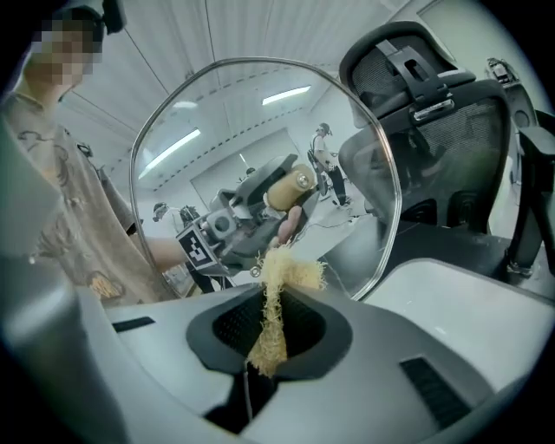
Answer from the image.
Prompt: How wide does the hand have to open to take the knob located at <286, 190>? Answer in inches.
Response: 1.1 inches

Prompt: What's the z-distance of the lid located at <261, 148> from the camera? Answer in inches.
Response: 153.4 inches

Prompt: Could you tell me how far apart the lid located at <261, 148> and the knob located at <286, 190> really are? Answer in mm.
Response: 4378 millimetres

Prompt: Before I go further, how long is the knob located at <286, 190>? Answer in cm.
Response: 6.3 centimetres

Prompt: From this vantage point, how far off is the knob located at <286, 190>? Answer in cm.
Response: 14.0 centimetres

